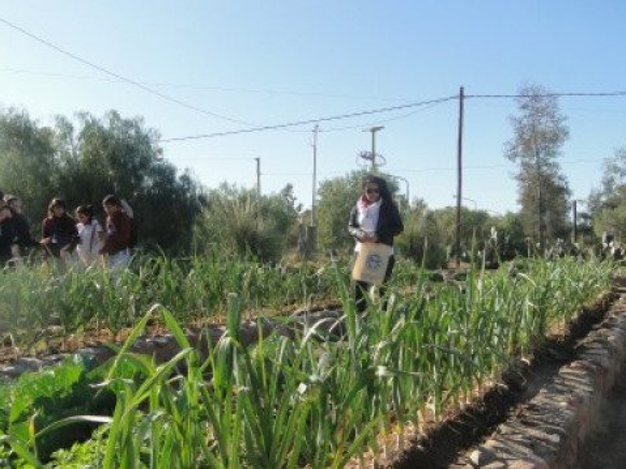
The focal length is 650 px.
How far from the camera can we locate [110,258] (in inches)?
231

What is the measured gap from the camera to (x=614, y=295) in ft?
24.3

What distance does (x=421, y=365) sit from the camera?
7.16 ft

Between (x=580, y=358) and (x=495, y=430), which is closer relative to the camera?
(x=495, y=430)

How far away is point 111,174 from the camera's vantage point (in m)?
17.6

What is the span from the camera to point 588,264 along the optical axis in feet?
21.6

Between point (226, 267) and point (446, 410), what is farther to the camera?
point (226, 267)

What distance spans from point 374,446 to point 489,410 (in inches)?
37.2

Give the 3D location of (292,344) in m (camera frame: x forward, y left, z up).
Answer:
(1.80, 0.06, -0.30)

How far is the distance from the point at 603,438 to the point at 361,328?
5.54 ft

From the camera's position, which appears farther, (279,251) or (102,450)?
(279,251)

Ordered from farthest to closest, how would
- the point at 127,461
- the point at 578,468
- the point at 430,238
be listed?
the point at 430,238, the point at 578,468, the point at 127,461

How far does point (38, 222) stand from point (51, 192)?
42.0 inches

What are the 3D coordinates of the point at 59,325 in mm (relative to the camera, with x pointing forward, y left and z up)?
(3938, 1564, -565)

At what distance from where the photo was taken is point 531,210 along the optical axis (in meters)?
30.4

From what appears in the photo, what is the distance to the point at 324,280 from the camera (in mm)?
6594

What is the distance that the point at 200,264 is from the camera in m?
4.69

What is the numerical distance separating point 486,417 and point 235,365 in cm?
140

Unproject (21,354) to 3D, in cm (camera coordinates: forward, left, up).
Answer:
(347, 159, -66)

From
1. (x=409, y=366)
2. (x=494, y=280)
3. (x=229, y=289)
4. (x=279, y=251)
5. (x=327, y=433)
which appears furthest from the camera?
(x=279, y=251)

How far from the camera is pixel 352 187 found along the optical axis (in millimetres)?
44612

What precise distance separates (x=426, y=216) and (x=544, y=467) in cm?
1470

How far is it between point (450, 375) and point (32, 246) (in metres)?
4.64
